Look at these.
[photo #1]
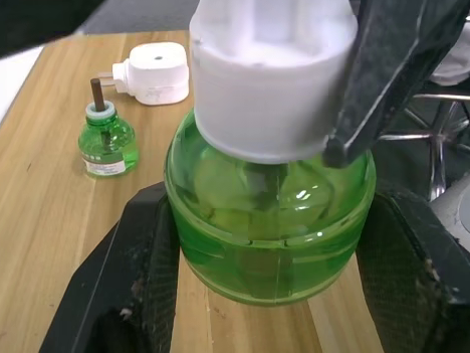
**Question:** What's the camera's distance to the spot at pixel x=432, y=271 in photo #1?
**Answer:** 2.4 in

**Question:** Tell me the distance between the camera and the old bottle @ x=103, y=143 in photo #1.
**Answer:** 11.9 in

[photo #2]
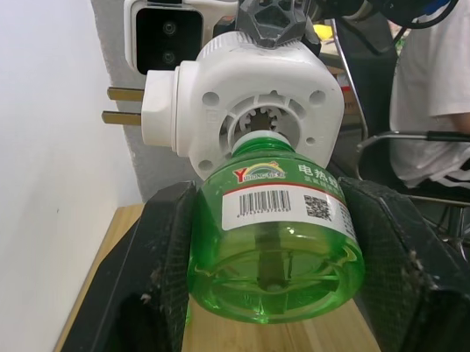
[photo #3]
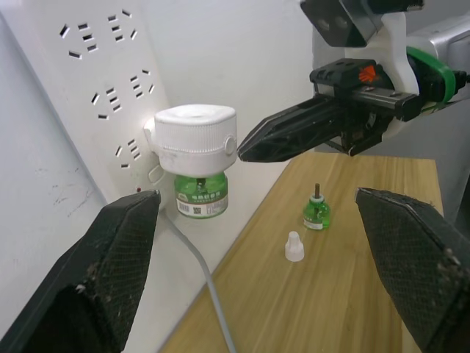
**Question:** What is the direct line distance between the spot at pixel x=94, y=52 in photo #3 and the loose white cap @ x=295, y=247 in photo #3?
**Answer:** 13.4 in

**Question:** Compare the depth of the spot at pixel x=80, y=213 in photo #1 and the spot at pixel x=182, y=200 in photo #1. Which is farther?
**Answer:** the spot at pixel x=80, y=213 in photo #1

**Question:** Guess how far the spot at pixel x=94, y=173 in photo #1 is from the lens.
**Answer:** 12.4 in

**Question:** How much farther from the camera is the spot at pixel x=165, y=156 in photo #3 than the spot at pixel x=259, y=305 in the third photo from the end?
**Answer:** 5.0 in

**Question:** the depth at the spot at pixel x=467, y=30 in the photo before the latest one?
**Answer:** 30.3 in

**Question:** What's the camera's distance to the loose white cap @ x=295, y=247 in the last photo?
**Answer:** 16.2 in

